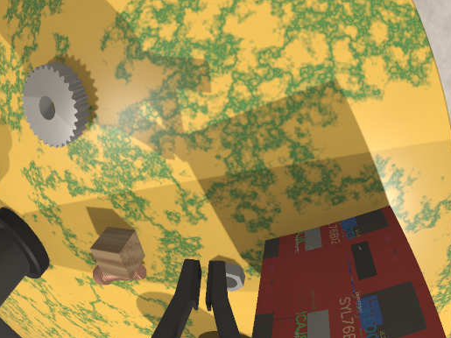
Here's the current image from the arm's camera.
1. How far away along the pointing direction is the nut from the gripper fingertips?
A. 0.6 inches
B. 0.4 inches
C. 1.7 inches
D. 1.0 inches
D
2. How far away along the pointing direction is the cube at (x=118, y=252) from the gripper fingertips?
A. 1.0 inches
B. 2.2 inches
A
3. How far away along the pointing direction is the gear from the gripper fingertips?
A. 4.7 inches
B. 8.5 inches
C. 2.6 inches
C
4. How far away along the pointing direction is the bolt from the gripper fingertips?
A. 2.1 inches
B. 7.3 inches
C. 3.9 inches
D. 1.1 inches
D
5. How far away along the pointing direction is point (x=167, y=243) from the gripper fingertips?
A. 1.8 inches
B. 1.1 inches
A
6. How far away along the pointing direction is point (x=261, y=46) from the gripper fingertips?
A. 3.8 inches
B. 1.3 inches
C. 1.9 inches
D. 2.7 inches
D
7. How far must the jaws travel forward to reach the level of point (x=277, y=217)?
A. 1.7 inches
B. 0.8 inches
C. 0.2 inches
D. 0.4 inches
A
